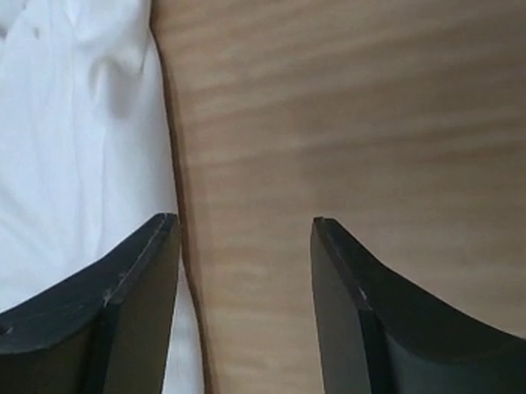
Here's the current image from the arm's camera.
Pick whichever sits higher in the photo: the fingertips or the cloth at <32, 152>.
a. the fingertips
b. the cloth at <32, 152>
b. the cloth at <32, 152>
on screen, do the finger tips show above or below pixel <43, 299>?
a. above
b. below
a. above
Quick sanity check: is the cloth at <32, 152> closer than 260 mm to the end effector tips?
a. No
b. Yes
b. Yes
